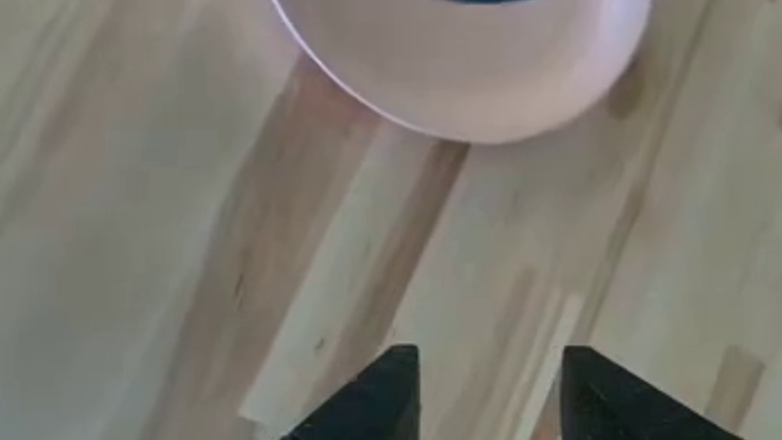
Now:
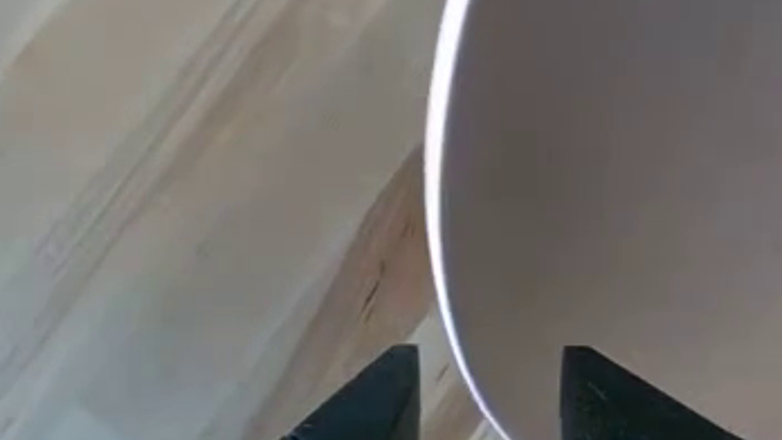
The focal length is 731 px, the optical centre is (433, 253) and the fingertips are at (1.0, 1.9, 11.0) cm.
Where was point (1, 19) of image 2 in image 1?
out of view
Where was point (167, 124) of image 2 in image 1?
[6, 145]
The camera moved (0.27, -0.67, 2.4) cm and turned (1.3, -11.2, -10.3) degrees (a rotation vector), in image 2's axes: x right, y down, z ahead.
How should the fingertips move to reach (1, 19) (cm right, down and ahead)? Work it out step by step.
Same point in image 1: out of view, so can't triangulate
Depth by eye ≈ 26.0 cm
Right of the camera ≈ -15.6 cm
Down from the camera ≈ -8.4 cm
From the fingertips = (right, down, depth) − fingertips = (-15.6, -8.4, 26.0) − (1.0, 1.9, 11.0) = (-16.6, -10.3, 15.0) cm
Between the fingers? no
